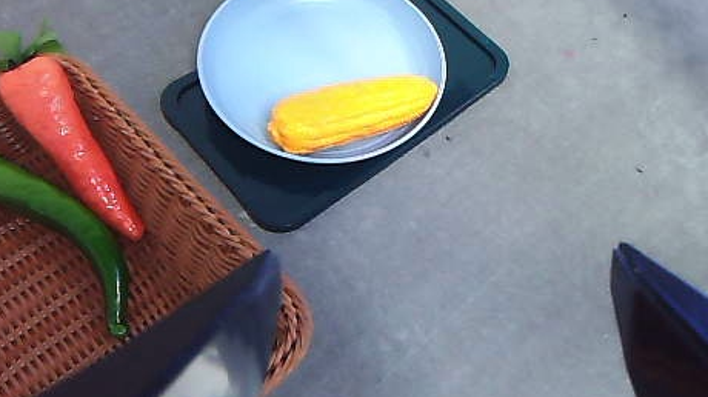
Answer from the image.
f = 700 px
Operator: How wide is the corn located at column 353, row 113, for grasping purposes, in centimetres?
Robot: 4.9
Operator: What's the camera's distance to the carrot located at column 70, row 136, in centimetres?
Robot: 46.9
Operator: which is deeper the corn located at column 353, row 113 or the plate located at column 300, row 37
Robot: plate
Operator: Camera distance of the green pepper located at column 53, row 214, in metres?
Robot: 0.453
